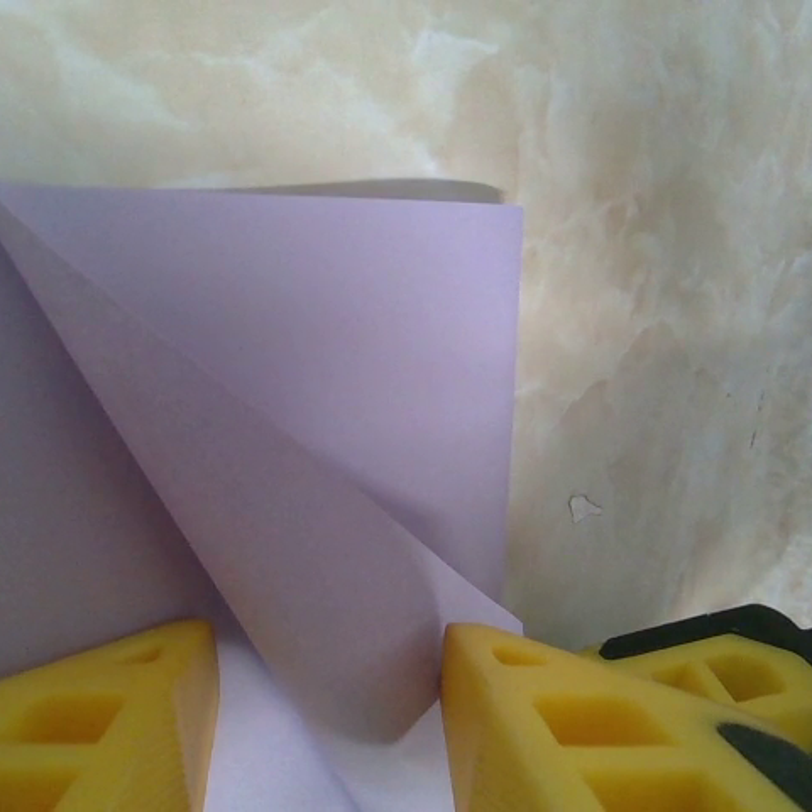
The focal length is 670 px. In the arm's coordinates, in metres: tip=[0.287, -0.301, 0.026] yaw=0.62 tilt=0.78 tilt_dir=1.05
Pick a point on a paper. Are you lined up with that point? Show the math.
Paper: at (351, 339)
Where the gripper would land if it went straight down: (303, 640)
Offset right in the image ~ 0.014 m
Offset up in the image ~ 0.043 m
Image right, in the arm's axes = (cos(yaw), sin(yaw)) = (cos(0.62), sin(0.62)) = (0.814, 0.581)
Image up, in the arm's axes = (-sin(yaw), cos(yaw)) = (-0.581, 0.814)
Move = offset right * image right + offset up * image up = 0.014 * (0.814, 0.581) + 0.043 * (-0.581, 0.814) = (-0.014, 0.043) m
Goal = tip + move = (0.287, -0.301) + (-0.014, 0.043) = (0.273, -0.258) m
Length of the move = sqrt((-0.014)**2 + 0.043**2) = 0.045 m
Lined up (within 0.02 m)? 0.045 >= 0.02, so no
